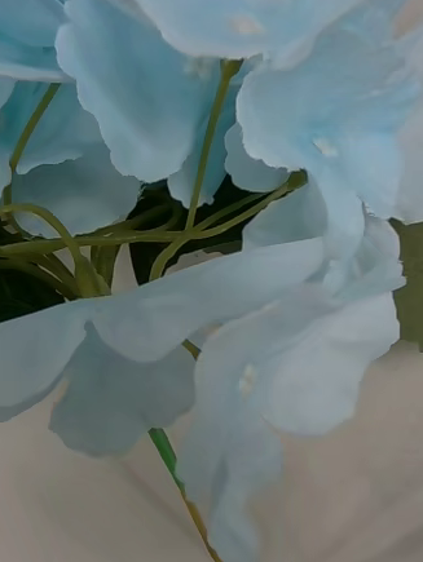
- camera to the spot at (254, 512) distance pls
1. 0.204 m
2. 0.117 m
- 1
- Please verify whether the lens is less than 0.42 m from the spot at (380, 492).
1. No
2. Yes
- 2
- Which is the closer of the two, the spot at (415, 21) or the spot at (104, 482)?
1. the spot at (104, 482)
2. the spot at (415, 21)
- 2
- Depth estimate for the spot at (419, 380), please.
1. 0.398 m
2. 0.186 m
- 2
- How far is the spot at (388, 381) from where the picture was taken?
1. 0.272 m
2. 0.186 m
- 2
